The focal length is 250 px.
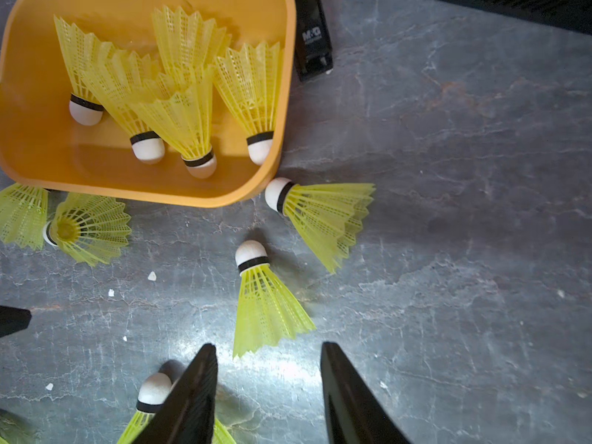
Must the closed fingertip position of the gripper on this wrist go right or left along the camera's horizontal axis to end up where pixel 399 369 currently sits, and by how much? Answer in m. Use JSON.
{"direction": "right", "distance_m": 0.090}

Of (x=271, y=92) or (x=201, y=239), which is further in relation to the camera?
(x=201, y=239)

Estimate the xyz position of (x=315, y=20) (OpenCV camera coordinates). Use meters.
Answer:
(0.014, -0.140, 0.186)

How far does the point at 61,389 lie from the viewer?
0.23 meters

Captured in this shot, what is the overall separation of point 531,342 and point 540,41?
0.684ft

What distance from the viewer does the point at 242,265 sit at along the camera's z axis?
0.19 m

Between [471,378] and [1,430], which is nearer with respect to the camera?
[471,378]

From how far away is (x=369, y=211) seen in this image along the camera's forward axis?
0.703ft

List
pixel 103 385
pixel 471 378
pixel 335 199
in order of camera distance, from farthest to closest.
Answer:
pixel 103 385 > pixel 471 378 > pixel 335 199

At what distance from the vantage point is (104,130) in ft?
0.77

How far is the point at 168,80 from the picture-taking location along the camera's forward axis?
18.8 centimetres

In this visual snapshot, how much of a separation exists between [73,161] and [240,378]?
0.845 ft

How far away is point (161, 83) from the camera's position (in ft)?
0.61

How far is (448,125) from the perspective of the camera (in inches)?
8.33

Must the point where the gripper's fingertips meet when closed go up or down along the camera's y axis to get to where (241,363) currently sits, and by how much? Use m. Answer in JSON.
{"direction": "down", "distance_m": 0.067}

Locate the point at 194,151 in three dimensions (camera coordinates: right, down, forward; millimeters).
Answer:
(-83, -53, 193)

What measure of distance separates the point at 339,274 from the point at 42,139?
0.29 meters

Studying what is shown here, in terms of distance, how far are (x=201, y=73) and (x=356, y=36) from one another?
137mm

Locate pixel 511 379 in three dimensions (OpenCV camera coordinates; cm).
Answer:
(15.4, 10.6, 20.2)

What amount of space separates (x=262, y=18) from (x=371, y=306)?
0.24 metres

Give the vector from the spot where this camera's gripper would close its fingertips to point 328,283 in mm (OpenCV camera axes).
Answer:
(37, -1, 119)

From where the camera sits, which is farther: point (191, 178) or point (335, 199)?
point (191, 178)

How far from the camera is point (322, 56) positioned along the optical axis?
0.21 meters

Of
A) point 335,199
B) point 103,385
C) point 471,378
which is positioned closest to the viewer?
point 335,199

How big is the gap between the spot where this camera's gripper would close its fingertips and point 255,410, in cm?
16.0

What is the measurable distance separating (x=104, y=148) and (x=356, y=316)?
283 millimetres

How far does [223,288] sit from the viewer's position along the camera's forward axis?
222 mm
